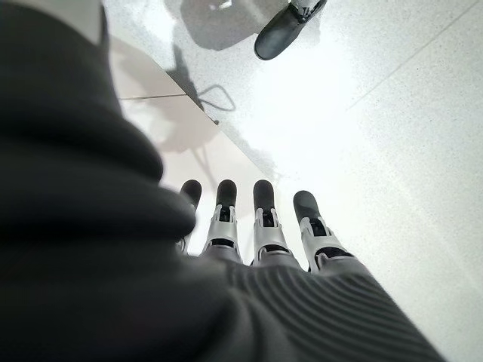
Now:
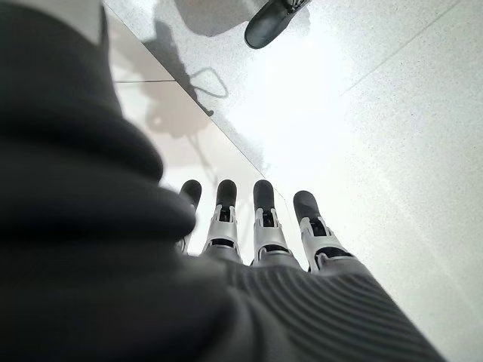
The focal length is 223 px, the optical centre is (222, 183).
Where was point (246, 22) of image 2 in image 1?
[255, 34]
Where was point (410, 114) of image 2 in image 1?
[429, 120]
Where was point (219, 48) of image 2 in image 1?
[229, 61]
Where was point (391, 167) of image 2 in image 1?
[411, 175]
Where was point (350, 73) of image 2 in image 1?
[364, 80]
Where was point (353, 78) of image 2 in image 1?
[367, 85]
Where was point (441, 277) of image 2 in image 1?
[467, 290]
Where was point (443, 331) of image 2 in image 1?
out of view
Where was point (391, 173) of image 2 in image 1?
[411, 181]
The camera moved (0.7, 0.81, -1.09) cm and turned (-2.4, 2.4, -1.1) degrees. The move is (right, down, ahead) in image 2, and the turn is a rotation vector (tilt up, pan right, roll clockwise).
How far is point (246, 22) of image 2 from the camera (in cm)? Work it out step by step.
Same point in image 1: (255, 34)
Lens distortion: small
With the camera's turn undone = (255, 34) rotated by (2.4, -2.4, 1.1) degrees = (249, 22)
Disparity in x = 249 - 246 = 3 px, too small to triangulate
Depth ≈ 53.6 cm
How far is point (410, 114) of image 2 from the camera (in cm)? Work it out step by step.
Same point in image 1: (429, 120)
Lens distortion: small
With the camera's turn undone = (429, 120) rotated by (2.4, -2.4, 1.1) degrees = (416, 116)
Disparity in x = 416 - 410 = 6 px, too small to triangulate
Depth ≈ 58.9 cm
